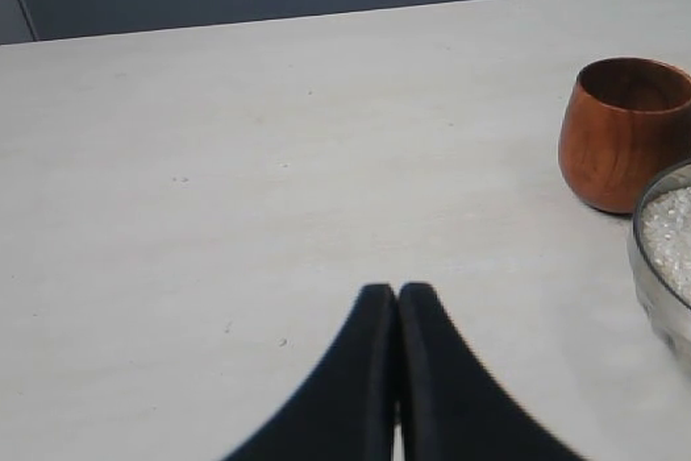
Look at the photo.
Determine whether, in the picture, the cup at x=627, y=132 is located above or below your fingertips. above
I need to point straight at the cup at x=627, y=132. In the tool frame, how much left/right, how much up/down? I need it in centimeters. 12.7 centimeters to the right and 3.8 centimeters down
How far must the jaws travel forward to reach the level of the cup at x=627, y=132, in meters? about 0.235 meters
